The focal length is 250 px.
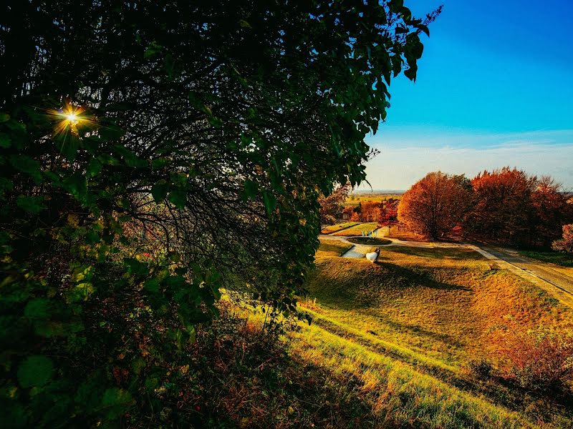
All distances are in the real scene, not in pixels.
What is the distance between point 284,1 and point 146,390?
9.86 ft

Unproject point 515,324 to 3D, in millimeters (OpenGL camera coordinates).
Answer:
(14031, -6727, -14671)

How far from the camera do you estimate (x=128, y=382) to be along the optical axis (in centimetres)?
288

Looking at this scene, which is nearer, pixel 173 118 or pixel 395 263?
pixel 173 118

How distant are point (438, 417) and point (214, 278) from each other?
6.39 meters

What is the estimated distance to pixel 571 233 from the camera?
25723mm

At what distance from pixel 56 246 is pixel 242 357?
3666mm

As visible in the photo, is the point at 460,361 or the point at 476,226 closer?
the point at 460,361

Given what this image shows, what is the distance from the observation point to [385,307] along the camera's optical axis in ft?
57.3

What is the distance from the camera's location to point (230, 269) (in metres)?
3.94

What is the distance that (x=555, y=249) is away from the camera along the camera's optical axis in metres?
27.5

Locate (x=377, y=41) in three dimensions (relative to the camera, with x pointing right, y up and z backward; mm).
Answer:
(737, 1392, -1958)

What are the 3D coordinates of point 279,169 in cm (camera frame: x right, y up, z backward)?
(-4, 28, -156)

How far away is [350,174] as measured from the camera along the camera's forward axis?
2.72 meters

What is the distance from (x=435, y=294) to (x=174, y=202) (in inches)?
878

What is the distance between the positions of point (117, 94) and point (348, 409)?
6.22m

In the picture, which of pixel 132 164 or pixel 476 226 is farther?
pixel 476 226

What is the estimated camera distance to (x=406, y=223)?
35.9 meters

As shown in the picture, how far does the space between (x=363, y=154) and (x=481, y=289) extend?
75.3 ft

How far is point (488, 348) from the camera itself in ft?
42.5

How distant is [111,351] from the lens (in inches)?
106

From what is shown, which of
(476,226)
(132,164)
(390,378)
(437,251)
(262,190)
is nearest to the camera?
(132,164)

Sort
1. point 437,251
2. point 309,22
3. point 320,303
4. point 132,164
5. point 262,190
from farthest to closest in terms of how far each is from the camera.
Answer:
point 437,251 → point 320,303 → point 309,22 → point 262,190 → point 132,164
